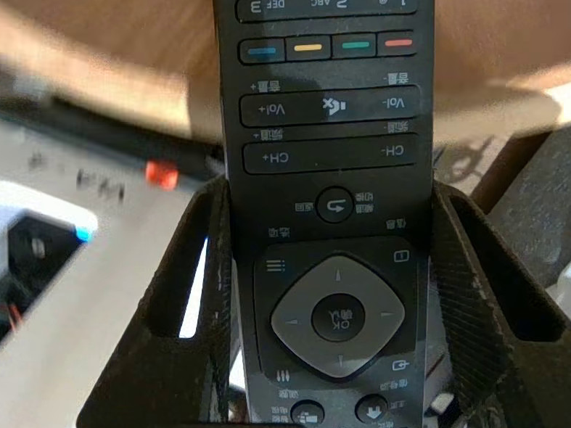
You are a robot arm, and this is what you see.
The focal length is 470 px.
* **farther object (pixel column 318, row 184 | pixel column 563, row 276):** Pixel column 563, row 276.
* **the black remote at column 328, row 104 distance from lens:** 9.8 cm.
* **Euclidean pixel column 563, row 276–pixel column 135, row 264:** 48.6 cm.
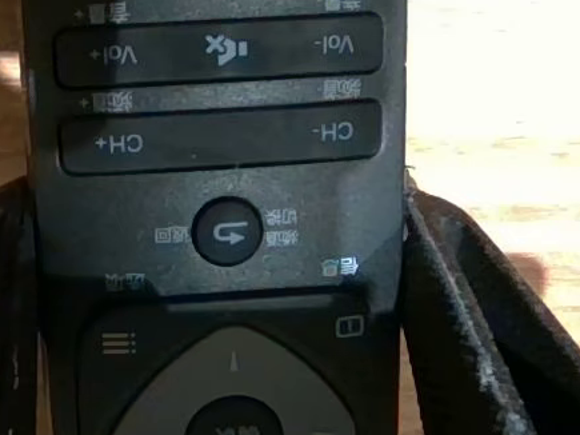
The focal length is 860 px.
* **farther object (the dark remote at column 214, row 379 | pixel column 542, row 28):** Pixel column 542, row 28.
* **pixel column 402, row 47 distance from lens:** 8.5 cm.
* **Euclidean pixel column 442, row 19–the dark remote at column 214, row 379:** 7.3 cm.
